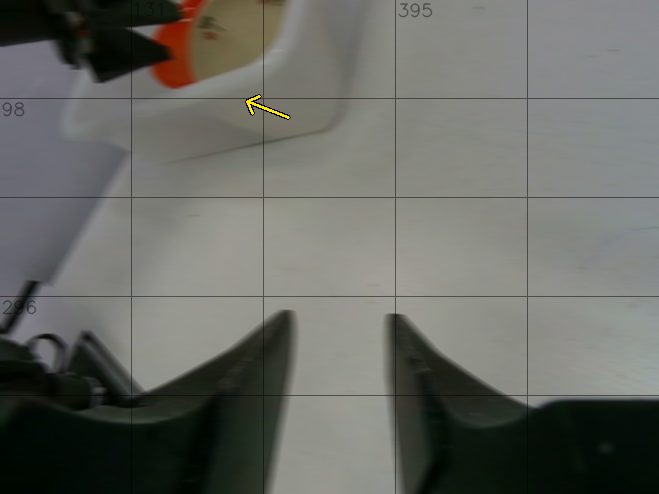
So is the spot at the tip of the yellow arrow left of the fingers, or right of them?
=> left
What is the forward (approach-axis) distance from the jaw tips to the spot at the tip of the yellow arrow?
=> 32.5 centimetres
